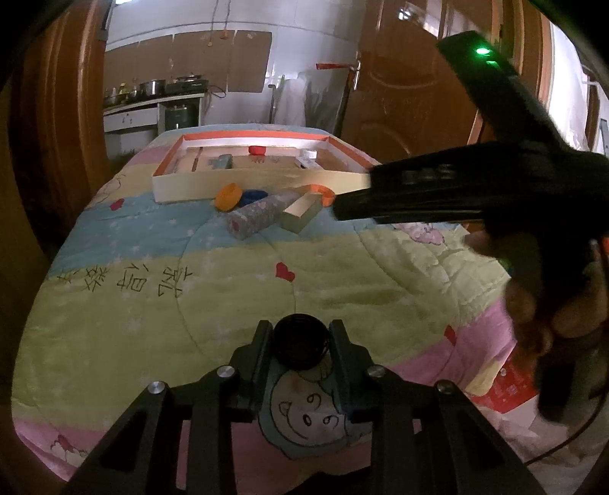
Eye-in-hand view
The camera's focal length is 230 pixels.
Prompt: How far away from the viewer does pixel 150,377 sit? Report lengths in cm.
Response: 9.5

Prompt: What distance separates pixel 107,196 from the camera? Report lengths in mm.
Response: 215

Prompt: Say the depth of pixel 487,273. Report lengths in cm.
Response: 21.7

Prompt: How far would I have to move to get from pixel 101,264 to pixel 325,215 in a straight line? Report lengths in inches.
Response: 8.7

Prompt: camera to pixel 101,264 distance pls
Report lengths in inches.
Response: 5.5

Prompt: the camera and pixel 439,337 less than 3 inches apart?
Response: No

